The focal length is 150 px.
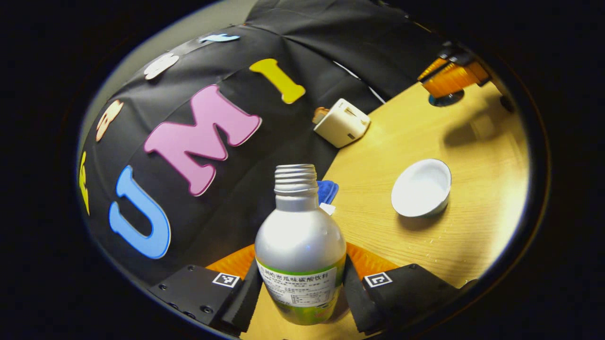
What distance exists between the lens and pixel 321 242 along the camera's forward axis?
0.241ft

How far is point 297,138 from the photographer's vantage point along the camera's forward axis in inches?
22.70

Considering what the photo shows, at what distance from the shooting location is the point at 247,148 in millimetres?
475

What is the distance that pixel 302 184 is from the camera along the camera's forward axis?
0.083 meters

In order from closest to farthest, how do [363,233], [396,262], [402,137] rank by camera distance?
[396,262] → [363,233] → [402,137]

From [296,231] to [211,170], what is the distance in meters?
0.432

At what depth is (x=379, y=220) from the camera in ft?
0.705

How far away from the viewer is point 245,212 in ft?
1.477

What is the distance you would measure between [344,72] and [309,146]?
1.524ft

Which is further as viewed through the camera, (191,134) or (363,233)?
(191,134)

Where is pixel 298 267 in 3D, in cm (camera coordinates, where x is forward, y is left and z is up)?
(6.5, 0.2, -5.8)

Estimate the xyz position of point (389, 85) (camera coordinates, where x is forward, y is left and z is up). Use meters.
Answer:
(0.503, -0.408, 0.459)

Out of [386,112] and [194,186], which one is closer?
[194,186]

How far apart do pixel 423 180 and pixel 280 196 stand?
0.158 metres

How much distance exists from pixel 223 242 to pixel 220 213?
116mm

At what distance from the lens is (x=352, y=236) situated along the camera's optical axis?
0.243m

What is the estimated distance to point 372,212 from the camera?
0.244 metres

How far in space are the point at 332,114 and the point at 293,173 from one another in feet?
1.583

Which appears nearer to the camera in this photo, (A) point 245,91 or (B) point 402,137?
(B) point 402,137

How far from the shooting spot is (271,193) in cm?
50.3

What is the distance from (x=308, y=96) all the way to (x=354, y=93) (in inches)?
8.44

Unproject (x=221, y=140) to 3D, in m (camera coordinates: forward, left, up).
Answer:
(0.422, 0.257, 0.116)

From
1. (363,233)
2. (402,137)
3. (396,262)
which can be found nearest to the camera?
(396,262)
